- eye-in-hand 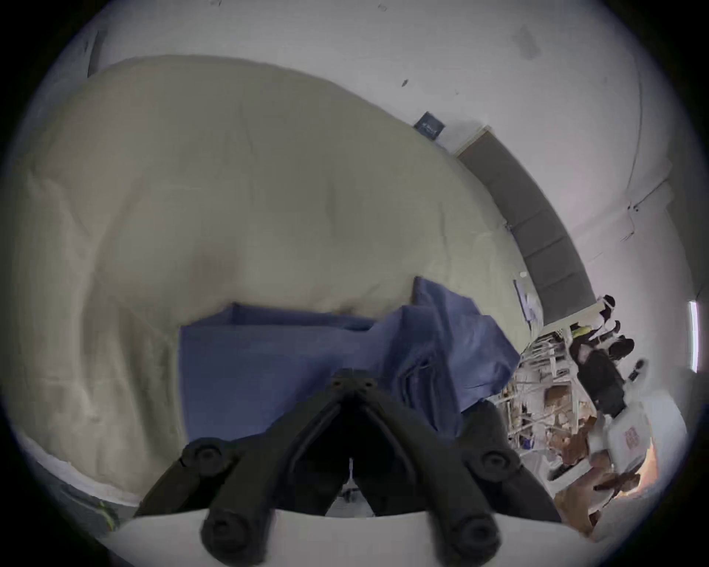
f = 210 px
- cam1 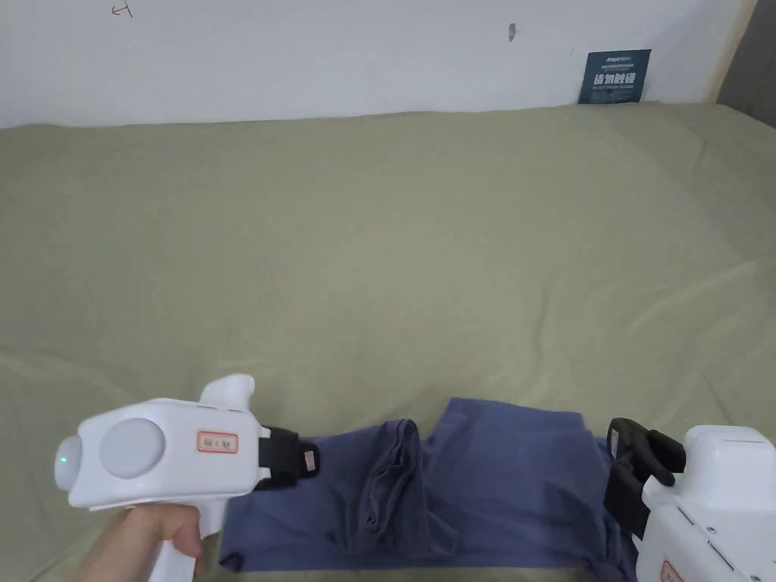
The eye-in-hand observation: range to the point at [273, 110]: 0.273 meters.
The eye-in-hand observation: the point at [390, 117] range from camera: 0.716 meters.
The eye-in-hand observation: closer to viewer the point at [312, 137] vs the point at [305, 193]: The point at [305, 193].
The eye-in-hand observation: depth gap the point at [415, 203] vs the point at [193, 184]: 0.230 meters.
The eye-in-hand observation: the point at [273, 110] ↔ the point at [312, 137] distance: 0.105 meters.
